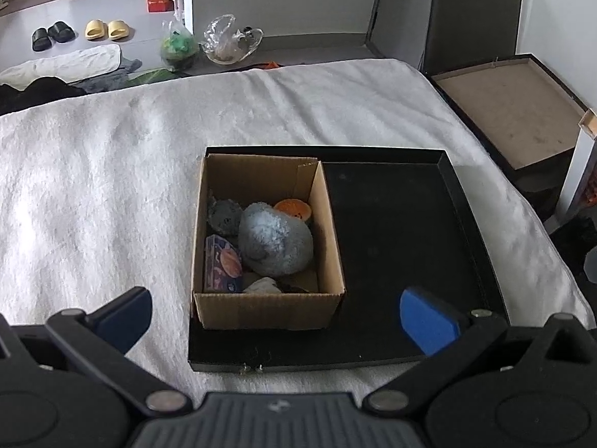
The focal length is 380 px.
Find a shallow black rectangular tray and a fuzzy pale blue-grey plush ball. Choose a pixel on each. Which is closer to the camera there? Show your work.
Shallow black rectangular tray: pixel (402, 215), depth ≈ 52.6 cm
Fuzzy pale blue-grey plush ball: pixel (274, 240), depth ≈ 39.4 cm
Comparison: 39.4 < 52.6
Closer to the camera: fuzzy pale blue-grey plush ball
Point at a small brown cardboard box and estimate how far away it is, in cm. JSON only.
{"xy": [243, 178], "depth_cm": 48.2}
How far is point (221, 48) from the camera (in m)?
1.43
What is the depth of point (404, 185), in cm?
56.4
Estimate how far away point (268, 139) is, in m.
0.62
